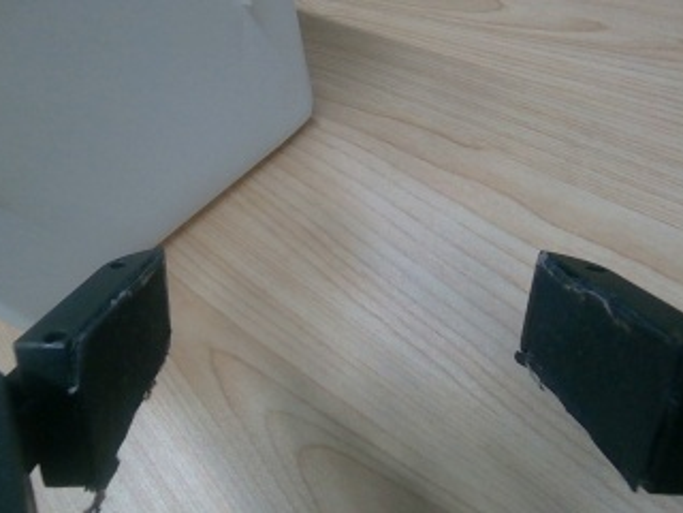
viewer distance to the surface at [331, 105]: 219mm
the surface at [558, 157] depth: 181mm
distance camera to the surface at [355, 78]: 229mm
